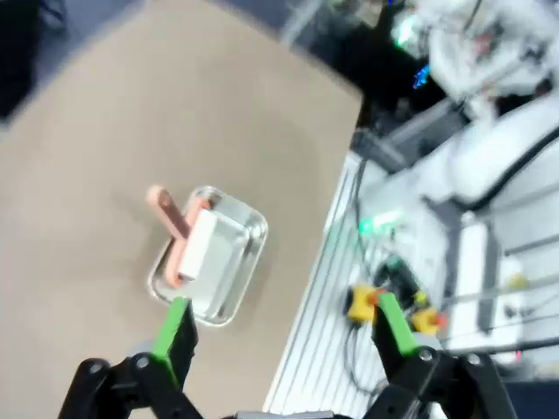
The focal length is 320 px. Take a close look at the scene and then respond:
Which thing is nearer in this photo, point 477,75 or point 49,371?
point 49,371

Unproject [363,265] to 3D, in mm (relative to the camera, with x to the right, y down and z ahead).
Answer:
(220, 146, 810)

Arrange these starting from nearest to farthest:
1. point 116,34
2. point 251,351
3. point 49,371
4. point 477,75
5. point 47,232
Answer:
point 49,371 → point 47,232 → point 251,351 → point 116,34 → point 477,75

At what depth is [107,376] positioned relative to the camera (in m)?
0.083

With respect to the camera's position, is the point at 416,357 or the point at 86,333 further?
the point at 86,333

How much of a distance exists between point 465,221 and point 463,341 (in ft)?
1.427

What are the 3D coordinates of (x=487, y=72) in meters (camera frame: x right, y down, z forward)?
(1.566, -1.035, 1.913)

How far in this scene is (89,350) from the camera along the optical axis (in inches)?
14.10

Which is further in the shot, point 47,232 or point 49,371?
point 47,232

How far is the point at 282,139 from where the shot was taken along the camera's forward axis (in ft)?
2.087

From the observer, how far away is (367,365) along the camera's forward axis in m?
0.710

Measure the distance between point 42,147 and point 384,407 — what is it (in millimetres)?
550

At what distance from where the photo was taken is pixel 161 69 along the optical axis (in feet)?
1.845

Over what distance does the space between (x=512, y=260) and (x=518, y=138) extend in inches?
36.78

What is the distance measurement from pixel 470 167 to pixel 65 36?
198.5cm

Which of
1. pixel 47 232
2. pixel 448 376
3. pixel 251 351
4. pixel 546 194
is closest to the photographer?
pixel 448 376

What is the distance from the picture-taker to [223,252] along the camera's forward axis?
1.636 feet

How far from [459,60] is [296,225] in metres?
1.943

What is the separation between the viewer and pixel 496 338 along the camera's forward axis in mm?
936

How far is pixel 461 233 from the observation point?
3.317 ft

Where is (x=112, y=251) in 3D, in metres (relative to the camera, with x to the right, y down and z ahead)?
(-0.241, 0.060, 0.420)

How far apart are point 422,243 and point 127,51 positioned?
0.949 metres

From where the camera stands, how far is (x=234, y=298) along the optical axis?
1.441 ft
